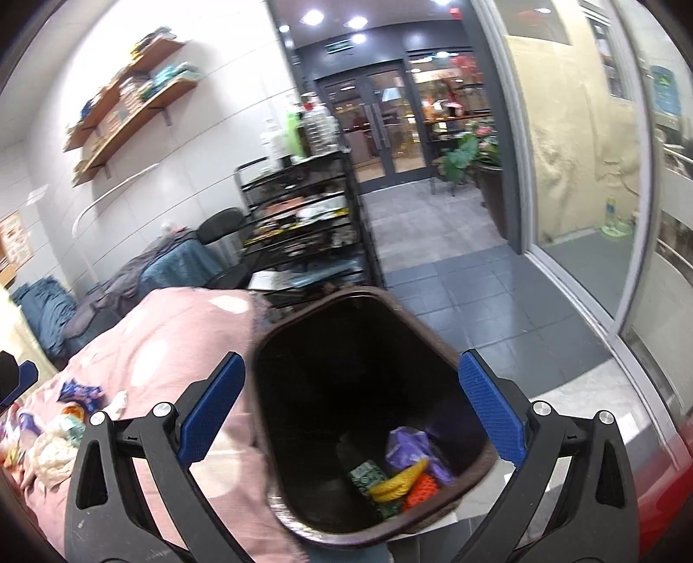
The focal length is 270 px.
- what is distance between pixel <400, 94> and the dark brown bin at <354, 415>
Report lengths in meters. Leave out the unit.
= 4.35
- How far does the camera sit from the dark brown bin at <354, 415> in meters? Leave out the unit.
= 0.48
- How far away does pixel <462, 130> sit from the point where this was shot in meters? Leave out the unit.
= 3.35
- Has pixel <235, 202> got more than 0.6 metres of space between it and the camera? True or false?
= true
- I'd like the distance from the camera to pixel <391, 412>. Report lengths in meters. Leave out the unit.
= 0.47
- Would pixel <355, 81> be more than 2 metres from the camera in this shot? True or false?
= true
- Of pixel <374, 87> and pixel <375, 377>, which lies nearer to the camera?
= pixel <375, 377>
